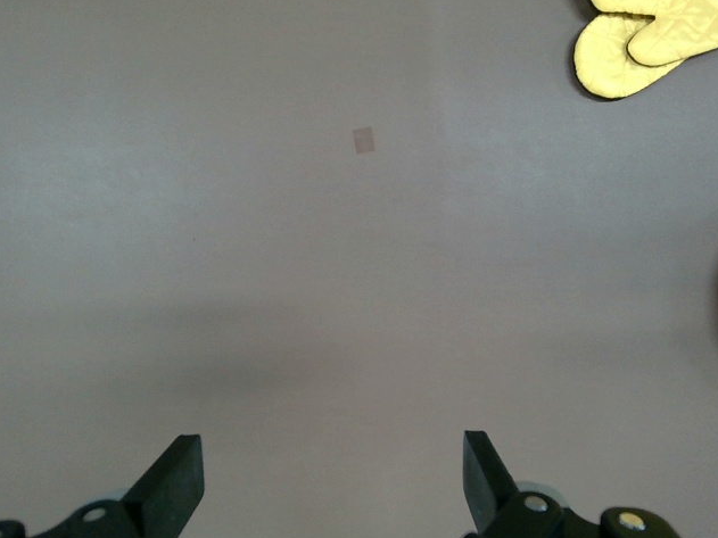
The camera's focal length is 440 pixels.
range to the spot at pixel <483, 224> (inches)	21.9
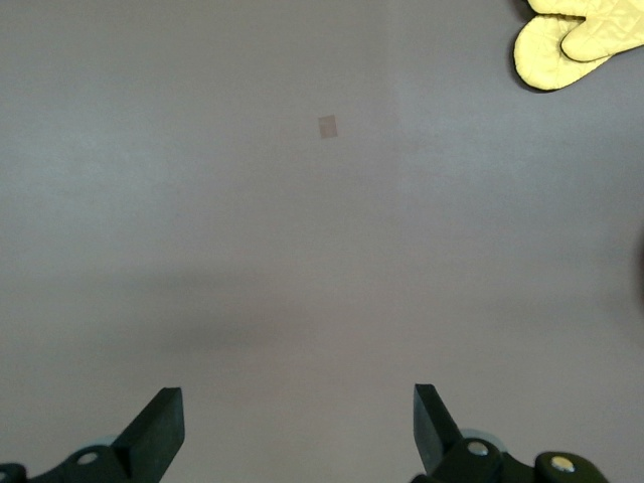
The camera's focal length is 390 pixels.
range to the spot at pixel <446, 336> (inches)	22.8
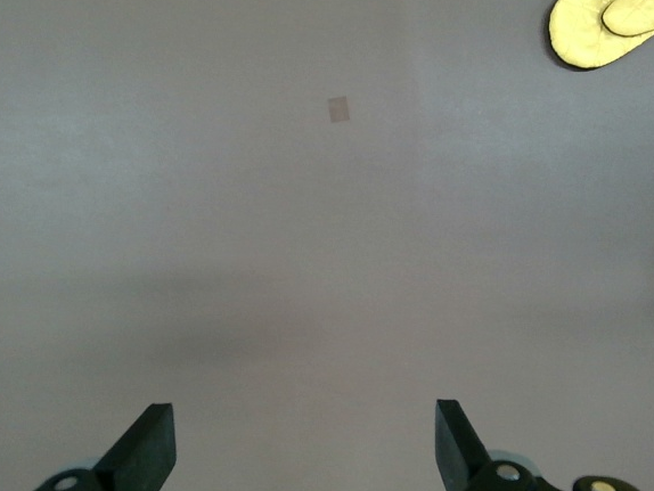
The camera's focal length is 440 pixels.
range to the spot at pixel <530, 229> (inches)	21.9
